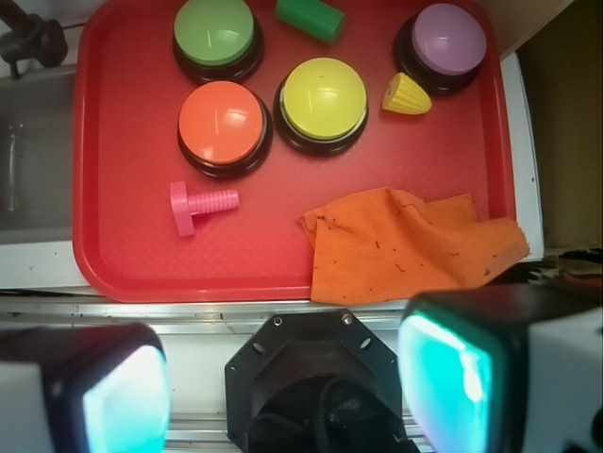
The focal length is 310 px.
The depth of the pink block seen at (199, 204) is 27.4 centimeters.
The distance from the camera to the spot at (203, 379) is 28.0 centimeters.
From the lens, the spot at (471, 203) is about 29.3 centimeters away.
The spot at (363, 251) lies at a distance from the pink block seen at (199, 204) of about 15.3 centimeters.
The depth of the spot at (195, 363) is 28.1 centimeters.
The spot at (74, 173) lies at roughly 28.2 centimeters from the camera.
